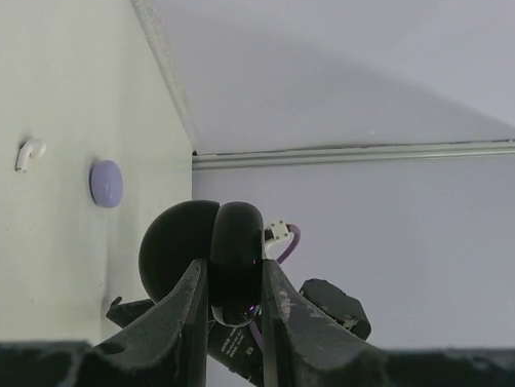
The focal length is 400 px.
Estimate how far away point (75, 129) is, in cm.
36.8
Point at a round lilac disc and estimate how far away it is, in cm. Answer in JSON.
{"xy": [106, 184], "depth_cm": 39.5}
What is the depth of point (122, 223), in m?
0.482
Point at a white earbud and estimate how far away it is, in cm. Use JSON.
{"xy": [30, 153], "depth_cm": 28.4}
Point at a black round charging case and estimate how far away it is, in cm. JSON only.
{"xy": [237, 246], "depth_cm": 13.7}
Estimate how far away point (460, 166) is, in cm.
99.9
